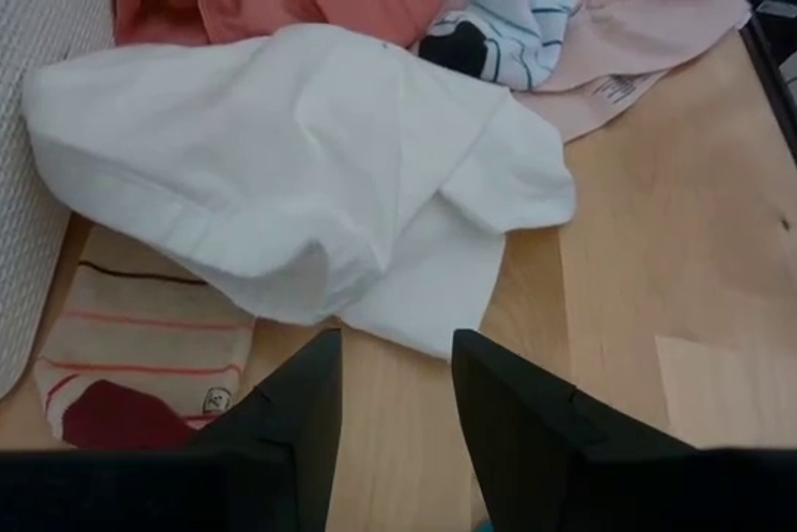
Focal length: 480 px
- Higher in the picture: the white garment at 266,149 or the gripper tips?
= the white garment at 266,149
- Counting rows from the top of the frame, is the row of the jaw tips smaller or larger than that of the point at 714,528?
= smaller
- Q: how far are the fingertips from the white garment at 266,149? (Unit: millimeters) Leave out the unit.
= 102
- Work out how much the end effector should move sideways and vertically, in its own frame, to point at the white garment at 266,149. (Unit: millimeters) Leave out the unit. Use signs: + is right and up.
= (-44, 37)
